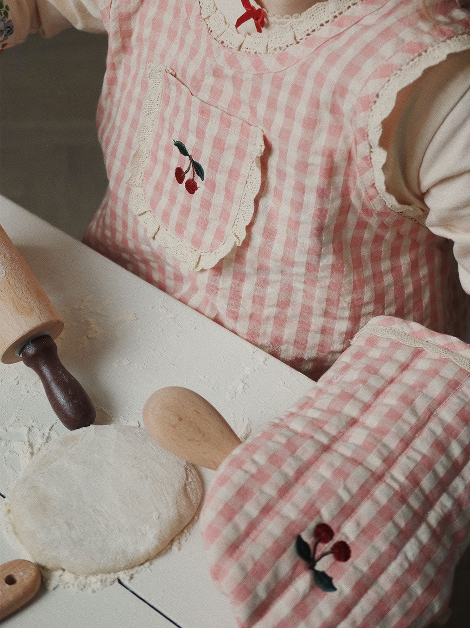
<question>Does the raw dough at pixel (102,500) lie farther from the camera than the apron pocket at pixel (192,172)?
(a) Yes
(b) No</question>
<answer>b</answer>
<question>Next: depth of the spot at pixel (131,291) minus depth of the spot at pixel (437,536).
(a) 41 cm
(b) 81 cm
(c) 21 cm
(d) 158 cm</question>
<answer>c</answer>
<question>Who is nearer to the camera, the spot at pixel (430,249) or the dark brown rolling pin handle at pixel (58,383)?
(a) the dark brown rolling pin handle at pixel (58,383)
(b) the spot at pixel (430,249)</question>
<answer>a</answer>
